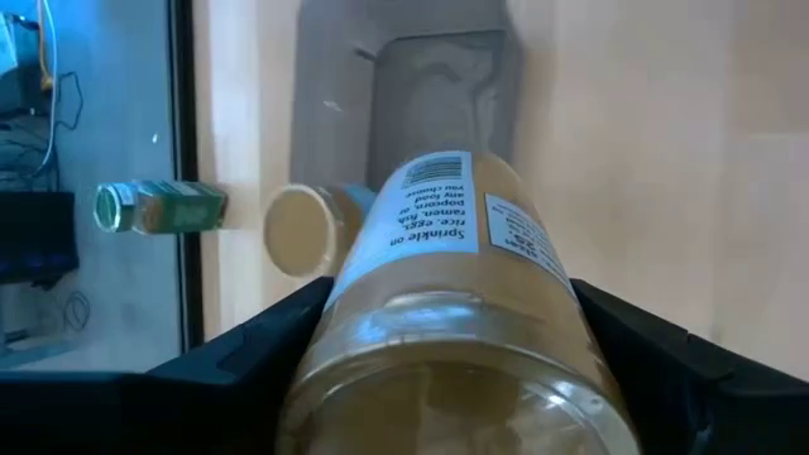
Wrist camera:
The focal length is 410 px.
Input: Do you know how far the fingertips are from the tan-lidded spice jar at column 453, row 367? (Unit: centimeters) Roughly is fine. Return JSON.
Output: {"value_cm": 5}
